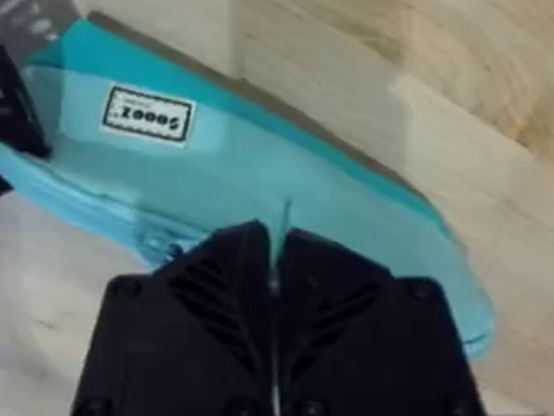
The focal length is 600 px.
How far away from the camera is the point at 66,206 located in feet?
0.721

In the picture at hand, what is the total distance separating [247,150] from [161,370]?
0.352 ft

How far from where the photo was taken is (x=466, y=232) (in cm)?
32.9

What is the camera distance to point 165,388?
13.3 cm

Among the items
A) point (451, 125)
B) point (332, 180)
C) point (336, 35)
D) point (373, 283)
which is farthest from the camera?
point (451, 125)

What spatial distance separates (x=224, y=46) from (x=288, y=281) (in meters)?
0.137

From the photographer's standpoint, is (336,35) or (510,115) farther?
(510,115)

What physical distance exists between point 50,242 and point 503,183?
23.7 cm

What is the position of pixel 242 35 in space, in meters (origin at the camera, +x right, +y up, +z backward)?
(-0.016, 0.078, -0.270)

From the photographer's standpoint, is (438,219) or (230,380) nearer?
(230,380)

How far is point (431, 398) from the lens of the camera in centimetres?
13.0

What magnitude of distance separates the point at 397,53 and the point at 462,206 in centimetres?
9.2

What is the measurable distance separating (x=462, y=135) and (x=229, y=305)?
0.614 feet

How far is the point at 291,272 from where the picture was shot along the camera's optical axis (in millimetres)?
178

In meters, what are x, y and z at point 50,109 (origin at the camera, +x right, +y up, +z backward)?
(-0.086, 0.038, -0.228)

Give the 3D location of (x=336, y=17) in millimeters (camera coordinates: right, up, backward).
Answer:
(27, 86, -271)

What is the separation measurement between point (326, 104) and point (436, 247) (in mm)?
91

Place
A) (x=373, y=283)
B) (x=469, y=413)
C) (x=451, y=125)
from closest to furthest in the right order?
(x=469, y=413) → (x=373, y=283) → (x=451, y=125)

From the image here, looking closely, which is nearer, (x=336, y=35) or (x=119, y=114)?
(x=119, y=114)

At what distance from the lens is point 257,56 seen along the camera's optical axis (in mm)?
275

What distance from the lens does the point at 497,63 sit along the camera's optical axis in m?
0.289

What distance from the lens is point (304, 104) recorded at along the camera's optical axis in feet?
0.943

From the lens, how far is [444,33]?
0.280 metres
